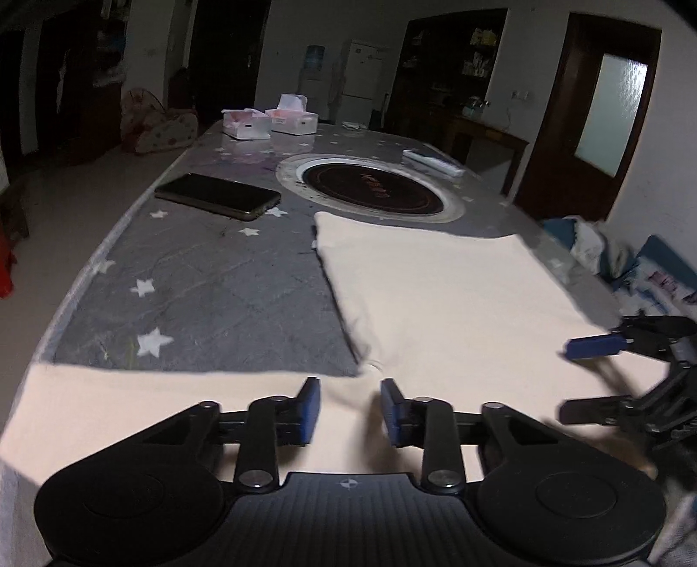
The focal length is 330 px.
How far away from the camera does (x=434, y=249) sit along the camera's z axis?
0.344 meters

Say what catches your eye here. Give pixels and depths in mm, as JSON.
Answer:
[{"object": "sleeve", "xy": [131, 406], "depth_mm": 142}]

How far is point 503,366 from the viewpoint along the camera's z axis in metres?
0.224

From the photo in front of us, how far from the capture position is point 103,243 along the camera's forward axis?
0.855 feet

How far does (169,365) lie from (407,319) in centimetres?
17.1

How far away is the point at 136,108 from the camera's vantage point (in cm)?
267.1

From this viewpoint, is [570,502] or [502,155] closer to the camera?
[570,502]

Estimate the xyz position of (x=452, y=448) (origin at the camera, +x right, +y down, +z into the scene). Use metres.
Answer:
(0.026, 0.036, 0.074)

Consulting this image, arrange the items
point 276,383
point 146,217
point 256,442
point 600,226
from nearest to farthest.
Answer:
1. point 256,442
2. point 276,383
3. point 146,217
4. point 600,226

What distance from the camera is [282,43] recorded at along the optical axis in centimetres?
337.9

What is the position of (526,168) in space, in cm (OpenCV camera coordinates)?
(141.3, -111.0, 214.6)

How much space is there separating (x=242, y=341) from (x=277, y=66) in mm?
4934

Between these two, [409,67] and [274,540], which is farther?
[409,67]

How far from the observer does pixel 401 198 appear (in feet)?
1.618

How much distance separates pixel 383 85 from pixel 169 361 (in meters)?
5.115

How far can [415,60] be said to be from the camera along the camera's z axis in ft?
11.792

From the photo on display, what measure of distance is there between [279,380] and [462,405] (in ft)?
0.372

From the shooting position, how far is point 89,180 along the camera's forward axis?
77.22 inches
